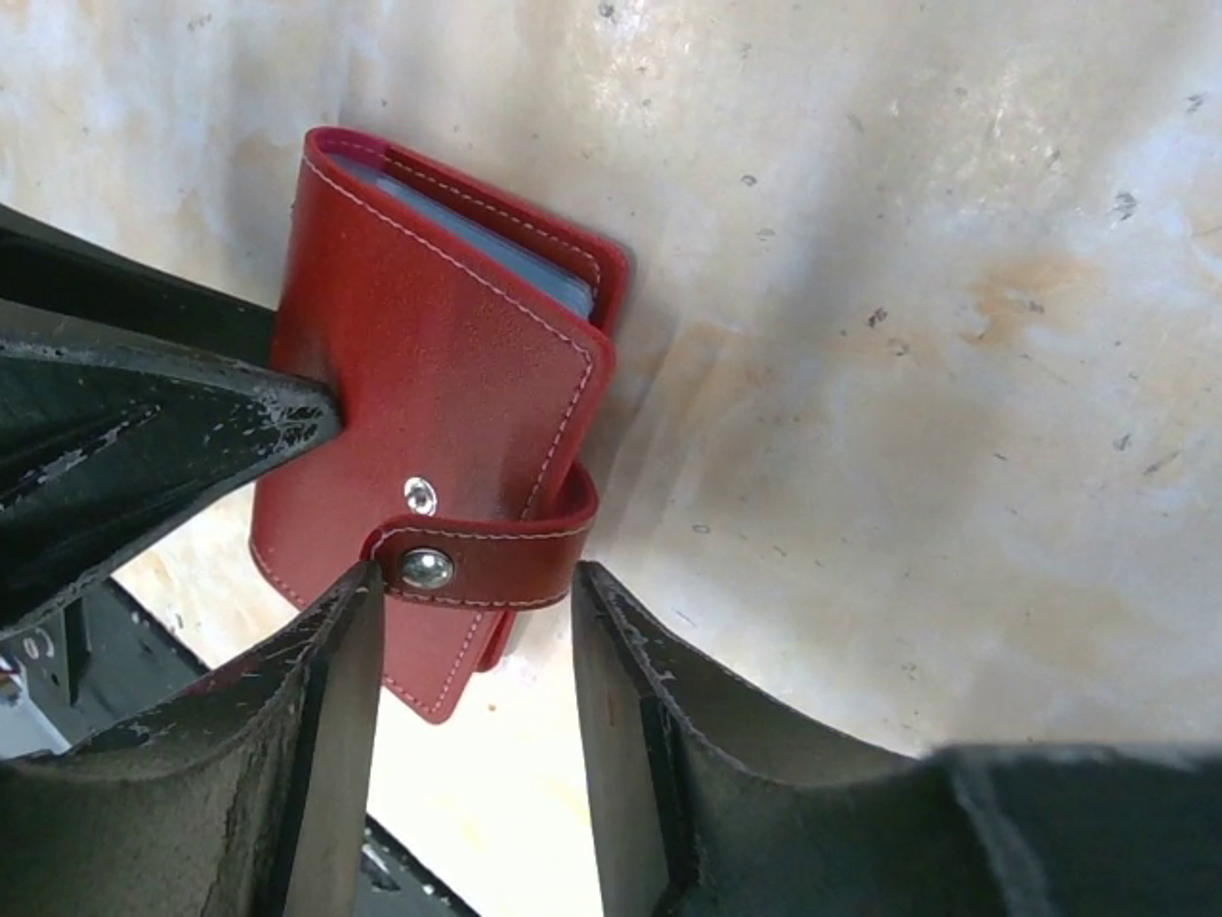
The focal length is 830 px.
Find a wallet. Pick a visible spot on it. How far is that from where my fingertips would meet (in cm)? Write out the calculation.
Where the fingertips would meet: pixel (478, 578), depth: about 14.9 cm
Wallet: pixel (451, 291), depth: about 14.5 cm
Forward = object depth - fingertip depth = 14.5 - 14.9 = -0.4 cm
Right of the fingertips: about -0.5 cm
Down from the fingertips: about -5.1 cm
Total distance = sqrt(forward^2 + right^2 + down^2) = sqrt((-0.4)^2 + (-0.5)^2 + (-5.1)^2) = 5.1 cm
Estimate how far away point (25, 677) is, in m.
0.384
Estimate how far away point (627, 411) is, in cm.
15.3
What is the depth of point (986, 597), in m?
0.125
